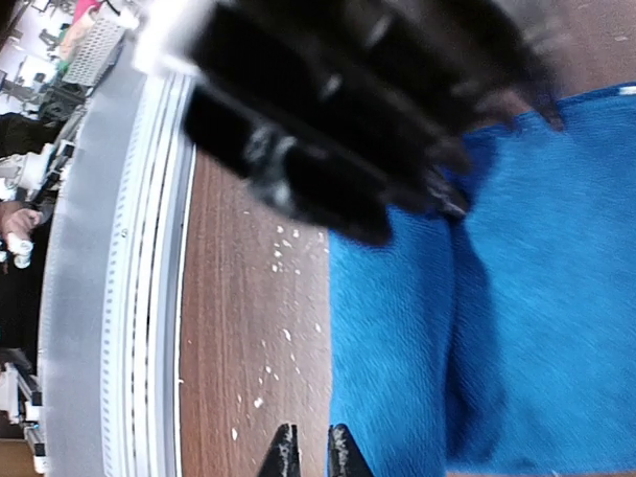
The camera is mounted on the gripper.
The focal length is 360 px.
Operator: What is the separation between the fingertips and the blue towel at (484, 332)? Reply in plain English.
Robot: Straight-line range from the fingertips to the blue towel at (484, 332): 7.5 cm.
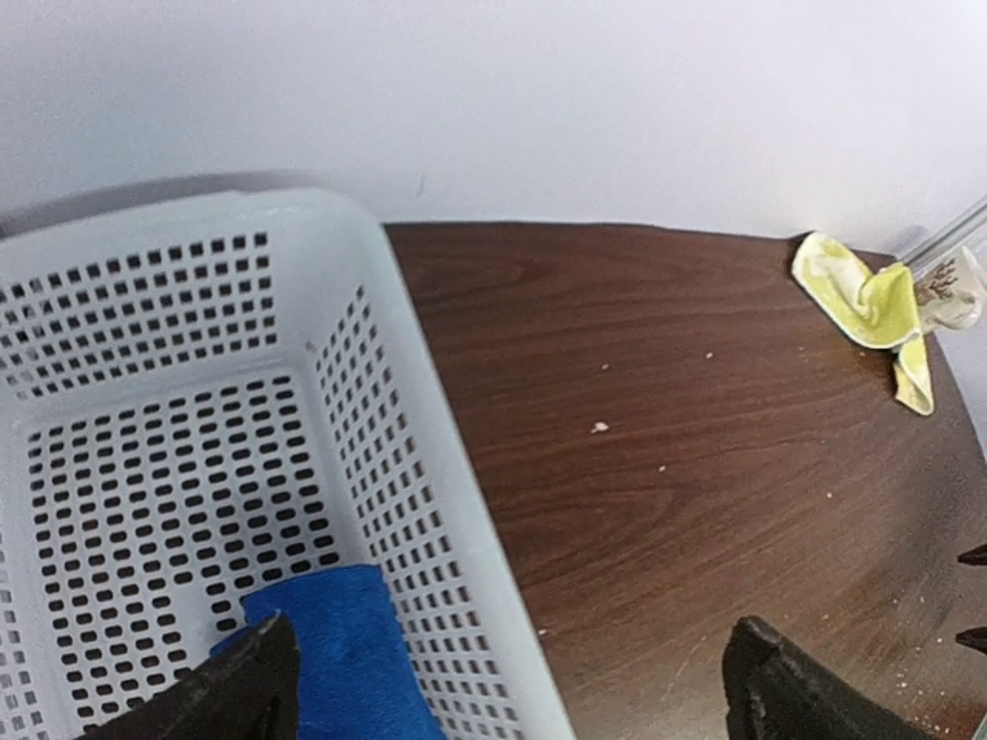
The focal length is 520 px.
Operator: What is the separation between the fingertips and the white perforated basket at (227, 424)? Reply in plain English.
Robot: Straight-line range from the fingertips to the white perforated basket at (227, 424): 22.8 cm.
